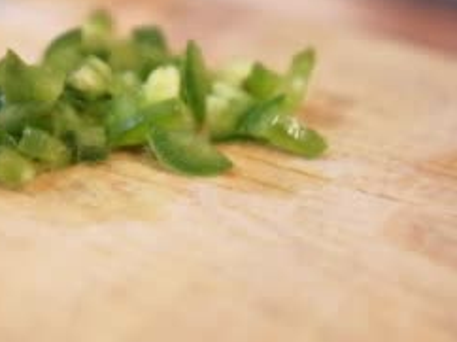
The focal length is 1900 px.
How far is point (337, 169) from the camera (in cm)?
44.4
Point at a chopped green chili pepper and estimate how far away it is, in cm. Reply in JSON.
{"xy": [119, 106], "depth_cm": 44.4}
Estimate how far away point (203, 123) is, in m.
0.46
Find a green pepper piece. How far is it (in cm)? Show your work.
Pixel: (187, 152)
Edge pixels: (148, 136), (229, 167)
Apparent size = √((229 − 148)² + (167 − 136)²) = 87 px
Real size ≈ 2.0 cm
Distance = focal length × real size / apparent size = 1900 × 2.0 / 87 = 43.7 cm
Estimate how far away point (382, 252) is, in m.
0.41
